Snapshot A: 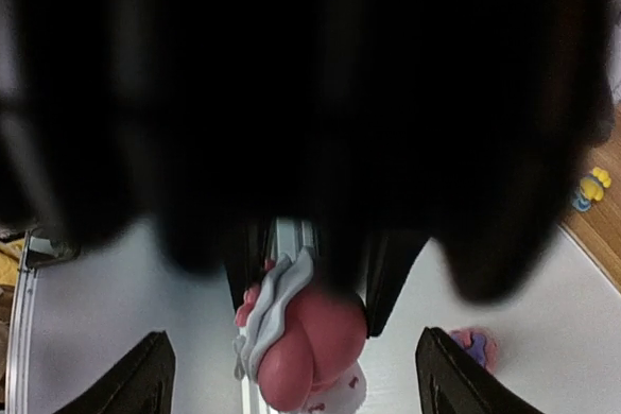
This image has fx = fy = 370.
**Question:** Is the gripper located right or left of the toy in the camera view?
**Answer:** left

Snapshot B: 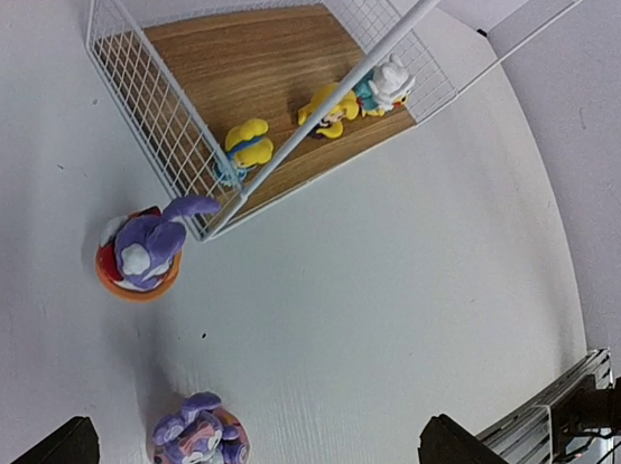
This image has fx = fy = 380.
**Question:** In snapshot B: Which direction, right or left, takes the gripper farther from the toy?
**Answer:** right

